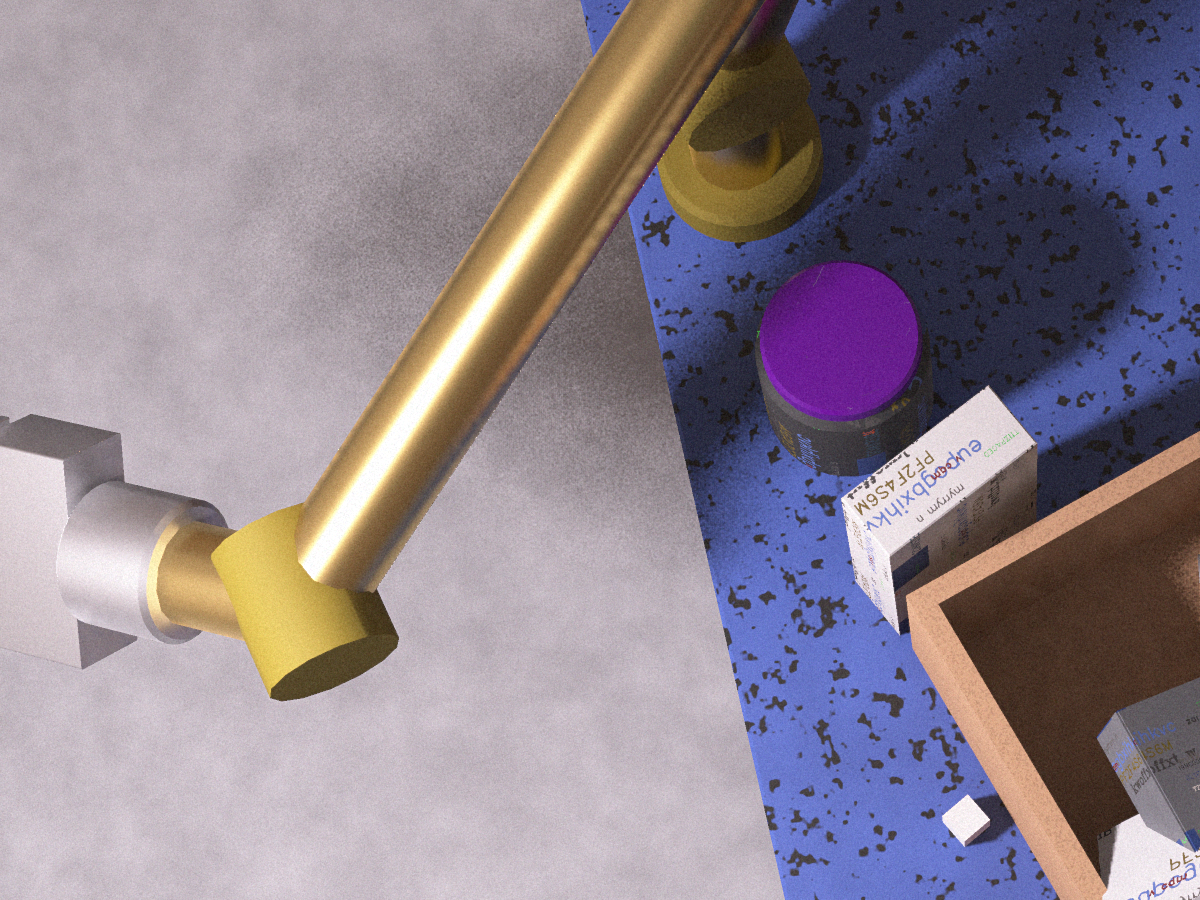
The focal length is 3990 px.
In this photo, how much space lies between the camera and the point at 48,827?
2852 mm

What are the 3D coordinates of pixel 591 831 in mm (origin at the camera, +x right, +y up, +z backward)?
(-6, -269, -2811)

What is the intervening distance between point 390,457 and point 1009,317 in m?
0.412

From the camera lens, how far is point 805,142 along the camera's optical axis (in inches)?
82.83

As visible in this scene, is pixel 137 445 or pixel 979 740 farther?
pixel 137 445

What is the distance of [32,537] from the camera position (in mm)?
1957

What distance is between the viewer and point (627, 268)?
9.572 ft

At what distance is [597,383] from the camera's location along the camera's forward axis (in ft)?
9.504

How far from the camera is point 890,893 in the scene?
2.030m

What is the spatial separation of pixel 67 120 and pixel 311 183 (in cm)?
19.5

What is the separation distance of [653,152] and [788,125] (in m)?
0.314

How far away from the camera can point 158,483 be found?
291.1cm

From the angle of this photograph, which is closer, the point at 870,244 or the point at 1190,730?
the point at 1190,730

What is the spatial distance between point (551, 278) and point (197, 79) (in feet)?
4.009

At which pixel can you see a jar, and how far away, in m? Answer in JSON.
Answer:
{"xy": [845, 367], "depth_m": 1.987}

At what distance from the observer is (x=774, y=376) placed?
1990mm

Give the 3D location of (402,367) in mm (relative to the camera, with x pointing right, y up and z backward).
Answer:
(-91, 38, -1845)

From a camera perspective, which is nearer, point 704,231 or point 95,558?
point 95,558
